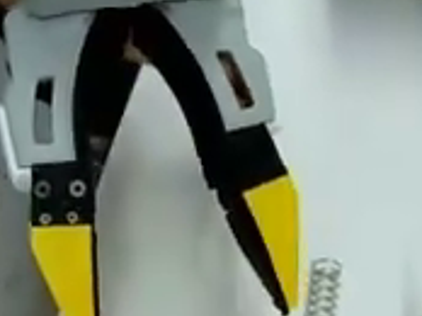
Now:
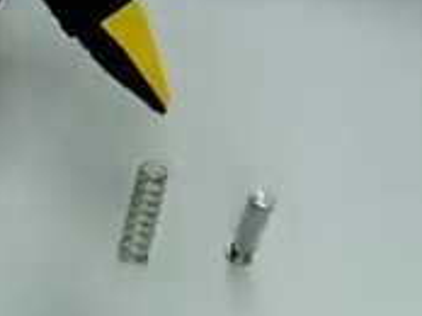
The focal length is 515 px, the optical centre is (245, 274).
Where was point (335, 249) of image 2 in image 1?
out of view
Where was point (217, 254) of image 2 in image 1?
out of view
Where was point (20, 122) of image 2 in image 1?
[180, 214]
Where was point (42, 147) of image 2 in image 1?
[207, 240]
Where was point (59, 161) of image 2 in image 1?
[226, 256]
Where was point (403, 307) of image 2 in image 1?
out of view
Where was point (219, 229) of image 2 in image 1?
out of view
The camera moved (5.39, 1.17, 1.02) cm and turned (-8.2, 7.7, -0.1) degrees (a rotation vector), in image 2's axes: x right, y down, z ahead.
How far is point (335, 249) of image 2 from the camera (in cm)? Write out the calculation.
In image 1: out of view, so can't triangulate
Depth ≈ 27.0 cm
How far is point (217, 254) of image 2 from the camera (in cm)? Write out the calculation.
In image 1: out of view, so can't triangulate
Depth ≈ 25.7 cm
